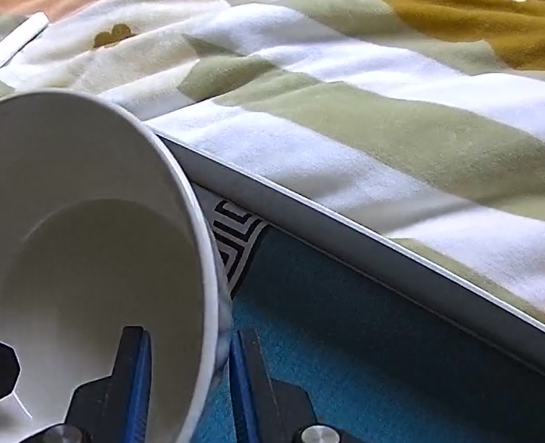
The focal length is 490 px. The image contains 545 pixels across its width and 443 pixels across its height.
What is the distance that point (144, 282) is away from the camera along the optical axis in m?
0.15

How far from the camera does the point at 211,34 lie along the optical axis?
482mm

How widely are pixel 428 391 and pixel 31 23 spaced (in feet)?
2.17

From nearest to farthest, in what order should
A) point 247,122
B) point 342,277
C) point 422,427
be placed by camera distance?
point 422,427, point 342,277, point 247,122

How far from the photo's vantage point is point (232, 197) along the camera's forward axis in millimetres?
211

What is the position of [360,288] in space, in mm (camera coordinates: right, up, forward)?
(35, -26, 191)

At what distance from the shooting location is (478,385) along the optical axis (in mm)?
168

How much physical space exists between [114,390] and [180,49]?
0.46m

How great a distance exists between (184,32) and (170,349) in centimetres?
42.8

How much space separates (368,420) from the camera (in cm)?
17.3

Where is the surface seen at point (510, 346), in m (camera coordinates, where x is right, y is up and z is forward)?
(0.092, -0.046, 0.166)

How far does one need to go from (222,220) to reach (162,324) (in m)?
0.08

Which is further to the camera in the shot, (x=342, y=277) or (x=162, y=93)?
(x=162, y=93)

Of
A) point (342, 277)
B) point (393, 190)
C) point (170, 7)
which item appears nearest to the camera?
point (342, 277)

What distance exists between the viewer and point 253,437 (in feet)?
0.27

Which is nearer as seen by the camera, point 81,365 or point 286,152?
point 81,365

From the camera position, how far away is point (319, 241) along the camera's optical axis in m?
0.19

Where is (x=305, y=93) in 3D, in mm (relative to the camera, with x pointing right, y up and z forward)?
(32, 117, 440)

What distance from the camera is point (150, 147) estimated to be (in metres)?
0.10

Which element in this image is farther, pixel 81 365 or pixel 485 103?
pixel 485 103

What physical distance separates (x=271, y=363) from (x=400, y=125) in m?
0.26

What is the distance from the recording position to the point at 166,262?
143 mm

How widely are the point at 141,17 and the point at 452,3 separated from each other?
0.35 meters
